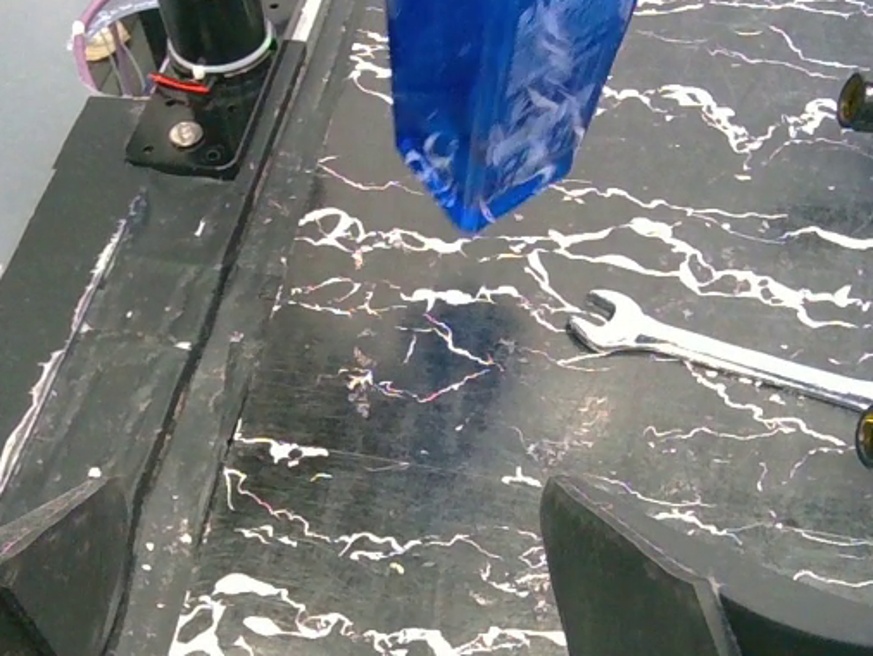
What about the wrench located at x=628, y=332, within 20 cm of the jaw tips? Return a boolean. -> false
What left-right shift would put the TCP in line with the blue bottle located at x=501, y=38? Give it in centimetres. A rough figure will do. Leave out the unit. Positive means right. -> 5
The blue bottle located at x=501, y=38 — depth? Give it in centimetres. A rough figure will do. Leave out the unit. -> 23
